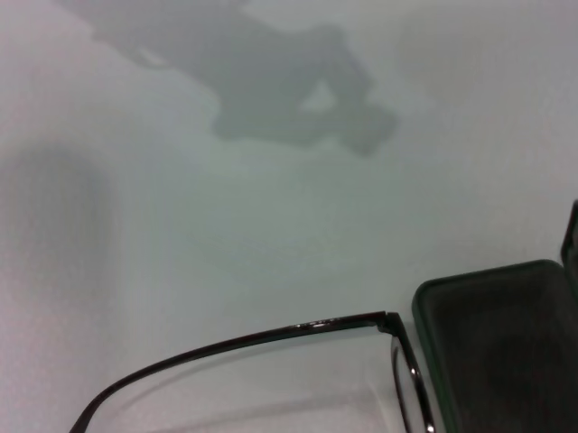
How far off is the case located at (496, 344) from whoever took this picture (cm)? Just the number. 20.5
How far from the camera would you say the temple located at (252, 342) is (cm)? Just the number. 21.9
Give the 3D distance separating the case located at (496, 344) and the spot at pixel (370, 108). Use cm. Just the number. 12.4
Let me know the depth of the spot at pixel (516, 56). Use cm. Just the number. 27.9
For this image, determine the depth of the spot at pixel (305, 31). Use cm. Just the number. 29.1
